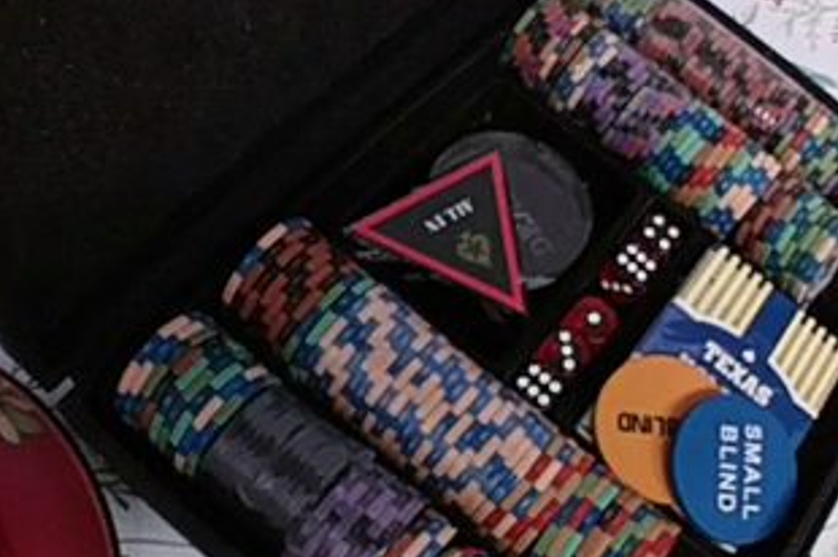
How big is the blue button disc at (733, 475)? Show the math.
Actual size ≈ 4.7 cm
Edges: (733, 398), (733, 544)
Size in the image = 544 - 398 = 146 px
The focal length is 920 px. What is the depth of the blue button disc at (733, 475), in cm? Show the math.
Distance = focal length · actual size / size in the image = 920 · 4.7 / 146 = 29.6 cm
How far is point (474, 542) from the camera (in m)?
0.258
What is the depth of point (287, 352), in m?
0.259
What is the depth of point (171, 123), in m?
0.245
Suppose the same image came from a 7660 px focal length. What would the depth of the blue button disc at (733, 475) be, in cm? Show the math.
Distance = focal length · actual size / size in the image = 7660 · 4.7 / 146 = 246.6 cm
